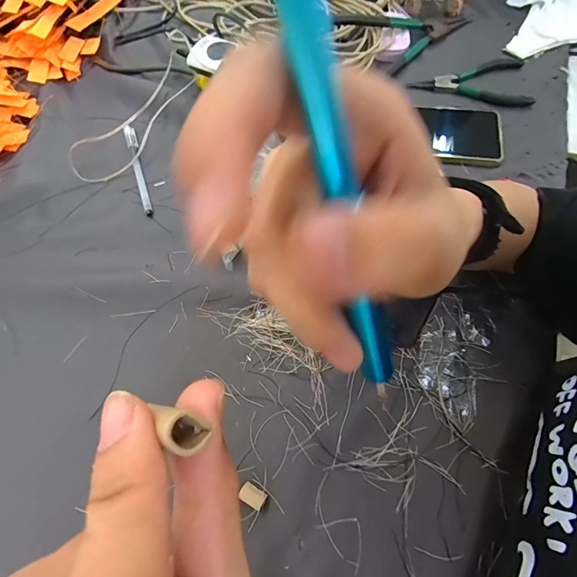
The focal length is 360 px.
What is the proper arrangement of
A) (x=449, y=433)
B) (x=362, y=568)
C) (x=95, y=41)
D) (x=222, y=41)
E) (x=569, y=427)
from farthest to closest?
(x=95, y=41) > (x=222, y=41) > (x=449, y=433) > (x=362, y=568) > (x=569, y=427)

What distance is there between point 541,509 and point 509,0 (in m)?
0.651

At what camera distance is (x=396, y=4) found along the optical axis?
0.507 m

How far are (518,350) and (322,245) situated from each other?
310mm

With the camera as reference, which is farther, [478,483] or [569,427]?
[478,483]

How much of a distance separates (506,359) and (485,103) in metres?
0.317

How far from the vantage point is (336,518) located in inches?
10.97

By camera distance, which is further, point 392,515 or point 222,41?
point 222,41

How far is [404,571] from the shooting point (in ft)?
0.863

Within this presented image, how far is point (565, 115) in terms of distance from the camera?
0.430 meters

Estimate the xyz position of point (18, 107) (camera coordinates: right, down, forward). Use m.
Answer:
(-0.347, -0.234, 0.461)

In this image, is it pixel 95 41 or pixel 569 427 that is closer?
pixel 569 427

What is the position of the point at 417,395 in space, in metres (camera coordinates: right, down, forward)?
(0.110, 0.090, 0.309)

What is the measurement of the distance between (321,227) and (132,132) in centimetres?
46.4

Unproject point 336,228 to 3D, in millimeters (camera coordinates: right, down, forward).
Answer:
(10, -13, 76)

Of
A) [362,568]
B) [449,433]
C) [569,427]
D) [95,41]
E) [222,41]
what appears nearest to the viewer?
[569,427]

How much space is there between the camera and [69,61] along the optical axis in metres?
0.499

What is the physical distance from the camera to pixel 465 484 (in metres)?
0.277

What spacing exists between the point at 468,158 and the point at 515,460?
0.300 metres

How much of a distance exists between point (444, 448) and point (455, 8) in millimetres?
561

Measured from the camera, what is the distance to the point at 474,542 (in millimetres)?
263

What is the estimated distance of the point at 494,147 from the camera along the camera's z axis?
39.4 cm

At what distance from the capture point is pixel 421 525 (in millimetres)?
273
